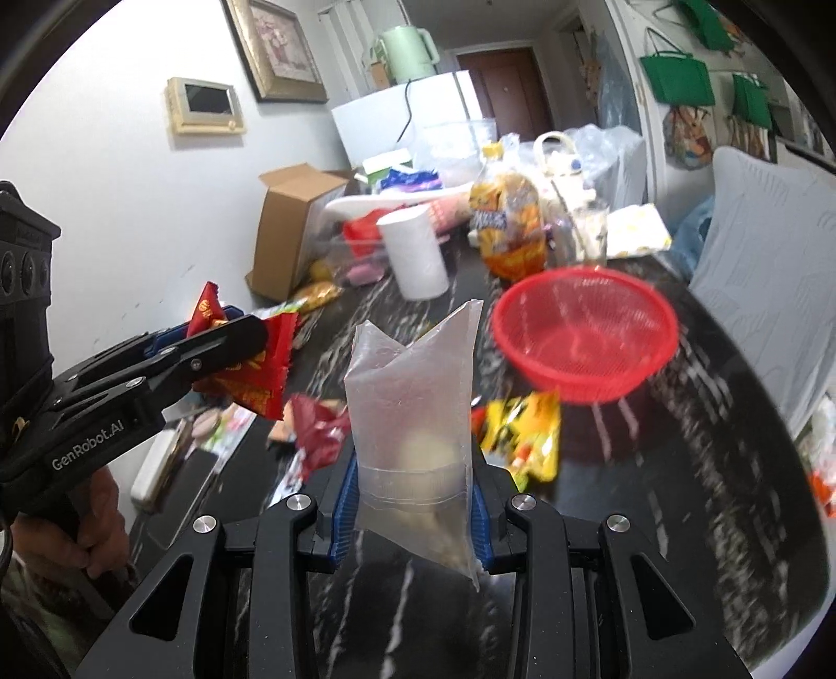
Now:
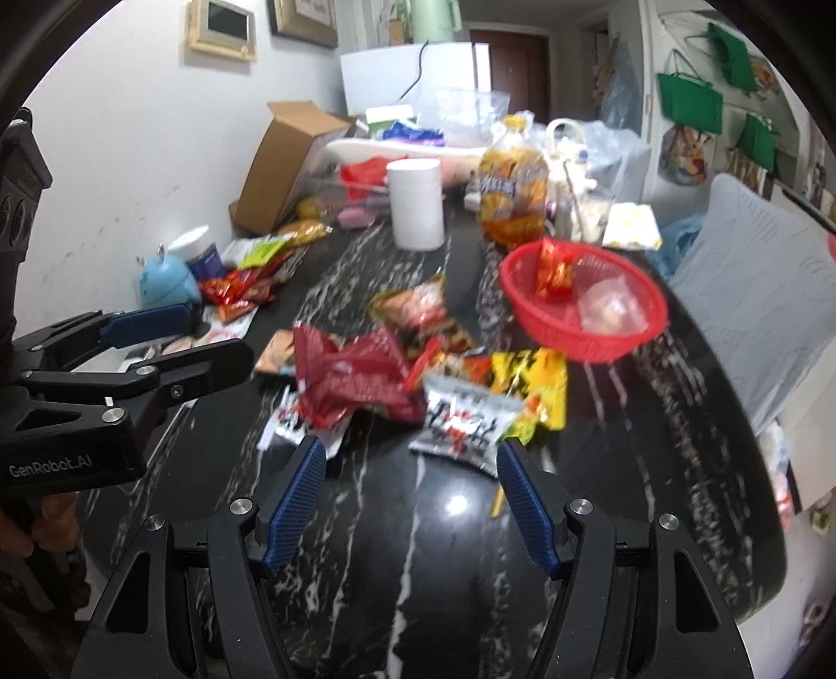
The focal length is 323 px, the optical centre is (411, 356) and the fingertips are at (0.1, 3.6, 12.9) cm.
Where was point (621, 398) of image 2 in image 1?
[631, 429]
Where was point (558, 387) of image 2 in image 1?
[552, 433]
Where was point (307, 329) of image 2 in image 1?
[304, 402]
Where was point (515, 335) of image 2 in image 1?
[516, 378]
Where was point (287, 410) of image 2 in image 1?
[293, 476]
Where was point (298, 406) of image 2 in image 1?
[301, 472]
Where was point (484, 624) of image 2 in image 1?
[469, 673]
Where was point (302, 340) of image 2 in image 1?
[298, 410]
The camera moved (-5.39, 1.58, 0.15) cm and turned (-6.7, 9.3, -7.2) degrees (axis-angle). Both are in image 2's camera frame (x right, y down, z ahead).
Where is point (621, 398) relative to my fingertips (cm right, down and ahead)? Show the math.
In image 1: (631, 429)
Lens distortion: significant, but it mostly cancels in the depth
With the camera's turn undone = (631, 429) rotated by (6.7, -9.3, 7.2) degrees = (551, 407)
Disparity in x = 551 − 621 = -70 px
Pixels from centre = 551 − 411 = 140 px
Depth = (focal length × move right − pixels from centre × move ahead) ÷ disparity = (323 × (-5.39) − 140 × 0.15) ÷ (-70) = (-1740.97 − 21) ÷ (-70) = -1761.97 ÷ (-70) = 25.2 cm
Right of the camera ≈ 19.5 cm
Down from the camera ≈ 3.8 cm
Offset = (right, down, depth) − fingertips = (19.5, 3.8, 25.2) − (0.1, 3.6, 12.9) = (19.4, 0.2, 12.3) cm
Would the fingertips close on that exact spot? no
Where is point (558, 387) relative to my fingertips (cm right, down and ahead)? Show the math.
In image 1: (552, 433)
Lens distortion: small
With the camera's turn undone = (552, 433) rotated by (6.7, -9.3, 7.2) degrees = (483, 404)
Disparity in x = 483 − 558 = -75 px
Pixels from centre = 483 − 411 = 72 px
Depth = (focal length × move right − pixels from centre × move ahead) ÷ disparity = (323 × (-5.39) − 72 × 0.15) ÷ (-75) = (-1740.97 − 10.8) ÷ (-75) = -1751.77 ÷ (-75) = 23.4 cm
Right of the camera ≈ 11.5 cm
Down from the camera ≈ 2.4 cm
Offset = (right, down, depth) − fingertips = (11.5, 2.4, 23.4) − (0.1, 3.6, 12.9) = (11.4, -1.2, 10.5) cm
Would the fingertips close on that exact spot? no
